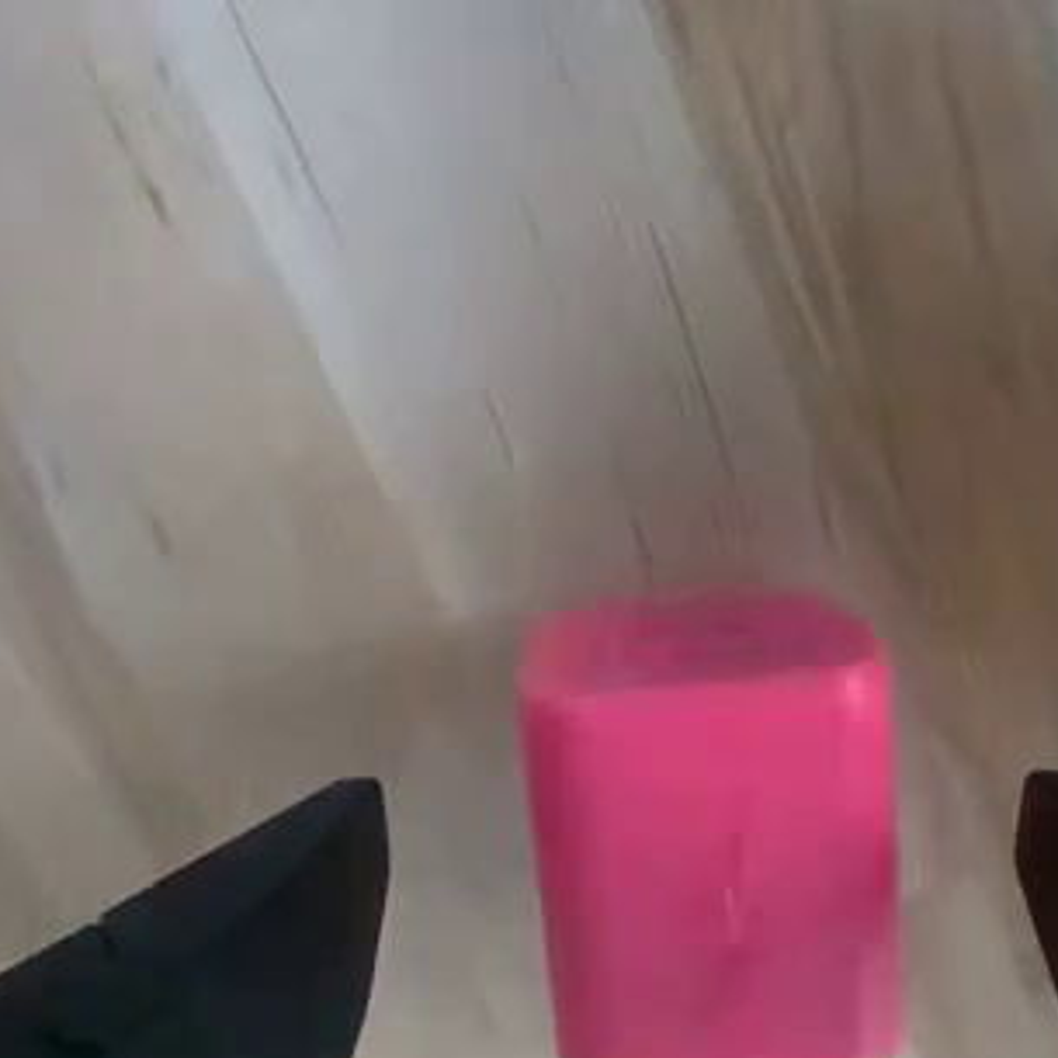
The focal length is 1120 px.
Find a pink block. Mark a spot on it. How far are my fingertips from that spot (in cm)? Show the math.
Where the fingertips would meet: pixel (729, 812), depth ≈ 10.9 cm
Pink block: pixel (709, 834), depth ≈ 9.7 cm
Forward = object depth − fingertip depth = 9.7 − 10.9 = -1.2 cm
Right of the fingertips ≈ -0.3 cm
Down from the fingertips ≈ 0.0 cm
Total distance = √(forward² + right² + down²) = √((-1.2)² + (-0.3)² + 0.0²) = 1.2 cm
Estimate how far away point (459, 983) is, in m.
0.14
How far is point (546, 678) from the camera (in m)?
0.10
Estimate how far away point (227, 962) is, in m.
0.07
